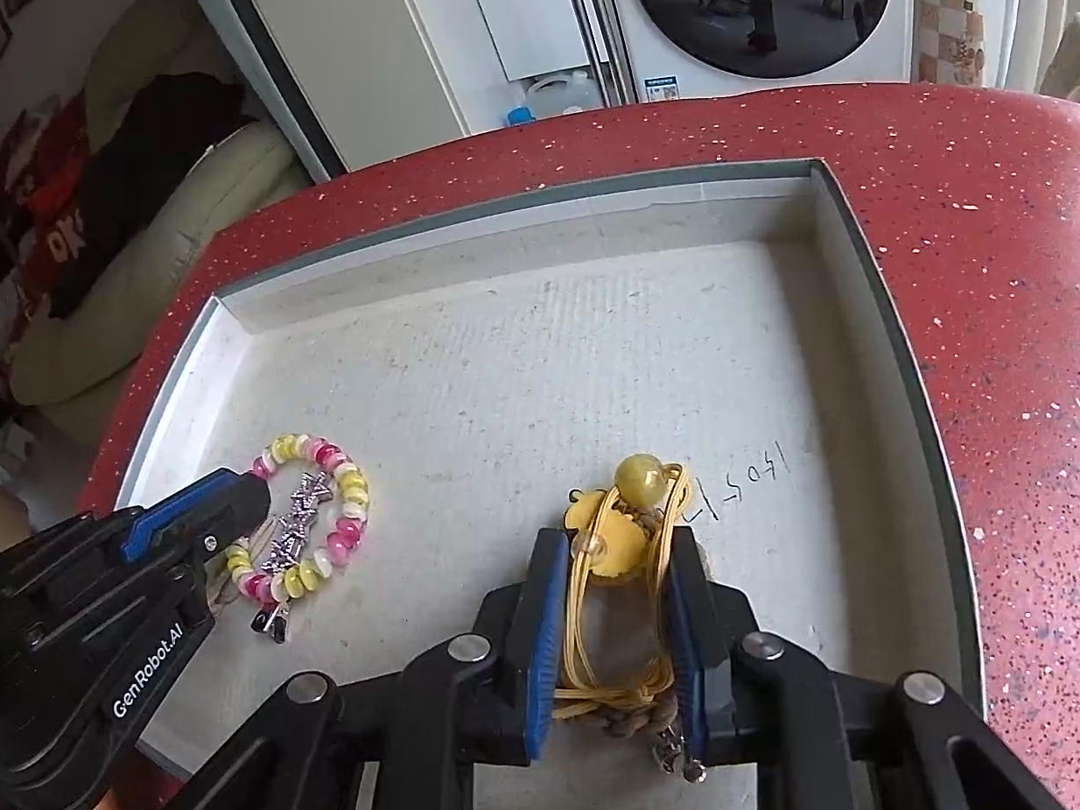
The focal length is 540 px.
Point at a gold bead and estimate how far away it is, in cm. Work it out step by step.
Pixel: (641, 482)
Edge pixels: (631, 456), (652, 506)
Span in pixels = sqrt((652 - 631)^2 + (506 - 456)^2) = 54 px
True span: about 1.4 cm
Depth = focal length * true span / span in pixels = 540 * 1.4 / 54 = 14.0 cm
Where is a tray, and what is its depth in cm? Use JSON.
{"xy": [710, 316], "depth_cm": 17.7}
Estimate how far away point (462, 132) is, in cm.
80.3
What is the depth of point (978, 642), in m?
0.078
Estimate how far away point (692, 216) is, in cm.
18.7
